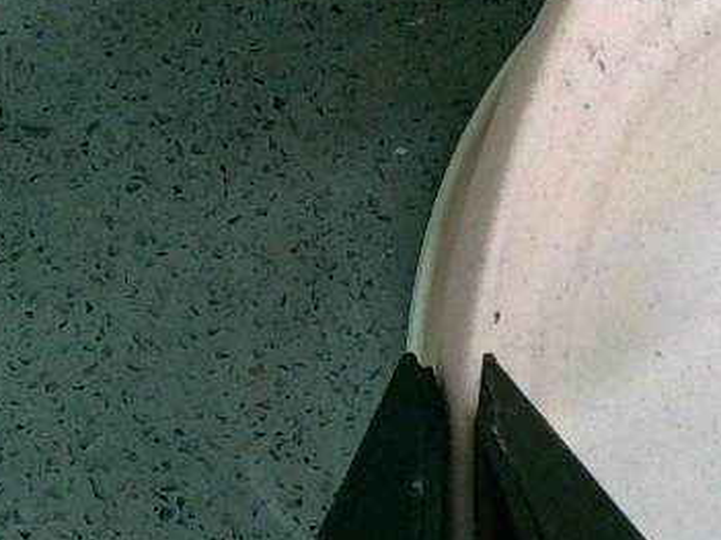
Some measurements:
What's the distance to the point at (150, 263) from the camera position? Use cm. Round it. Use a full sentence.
In camera coordinates, the point at (150, 263) has a depth of 17 centimetres.
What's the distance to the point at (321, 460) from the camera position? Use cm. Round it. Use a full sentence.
The range from the camera to the point at (321, 460) is 19 centimetres.
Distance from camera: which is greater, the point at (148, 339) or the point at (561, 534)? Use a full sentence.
Between the point at (561, 534) and the point at (148, 339), the one that lies farther from the camera is the point at (148, 339).
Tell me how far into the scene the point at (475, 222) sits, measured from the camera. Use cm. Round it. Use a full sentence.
The depth of the point at (475, 222) is 9 centimetres.
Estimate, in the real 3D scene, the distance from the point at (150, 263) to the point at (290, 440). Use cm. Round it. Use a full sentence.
A string stretched from the point at (150, 263) to the point at (290, 440) would measure 5 centimetres.
